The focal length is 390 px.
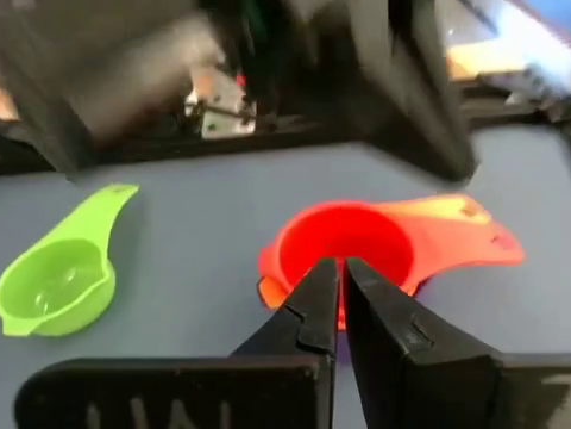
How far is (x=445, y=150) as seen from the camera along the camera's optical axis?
121 millimetres

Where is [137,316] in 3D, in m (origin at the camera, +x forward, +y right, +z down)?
(0.264, -0.098, 0.067)

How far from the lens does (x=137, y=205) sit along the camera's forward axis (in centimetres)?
33.9

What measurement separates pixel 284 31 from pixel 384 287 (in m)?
0.07

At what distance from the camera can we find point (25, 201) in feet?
1.18

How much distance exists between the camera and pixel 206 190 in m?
0.34

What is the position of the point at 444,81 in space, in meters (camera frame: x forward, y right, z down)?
(0.122, 0.051, -0.043)

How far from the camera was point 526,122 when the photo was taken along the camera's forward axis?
354mm

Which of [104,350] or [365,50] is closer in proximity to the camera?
[365,50]

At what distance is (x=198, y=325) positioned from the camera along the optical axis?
254 millimetres

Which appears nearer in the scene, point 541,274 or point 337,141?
point 541,274

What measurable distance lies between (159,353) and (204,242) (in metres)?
0.09

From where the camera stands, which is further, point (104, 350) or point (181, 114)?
point (181, 114)

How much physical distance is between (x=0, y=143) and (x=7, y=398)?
23.6 cm

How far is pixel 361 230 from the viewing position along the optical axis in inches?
9.12

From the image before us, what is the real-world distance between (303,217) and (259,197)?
0.367 ft

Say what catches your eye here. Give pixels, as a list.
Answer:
- red cup (343,253)

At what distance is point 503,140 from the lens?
0.35 m
